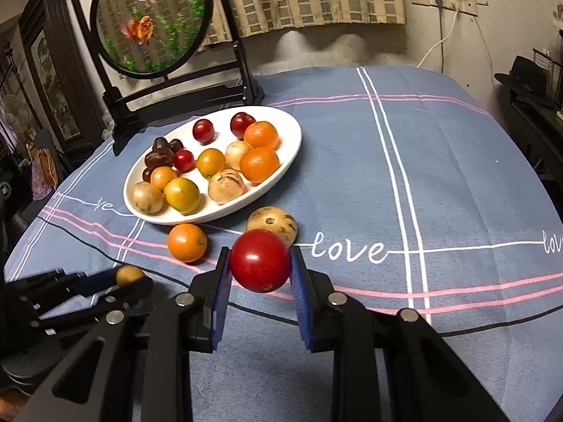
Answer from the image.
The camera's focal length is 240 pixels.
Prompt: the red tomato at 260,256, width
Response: 0.030 metres.

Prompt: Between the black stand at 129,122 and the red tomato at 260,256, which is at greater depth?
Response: The black stand.

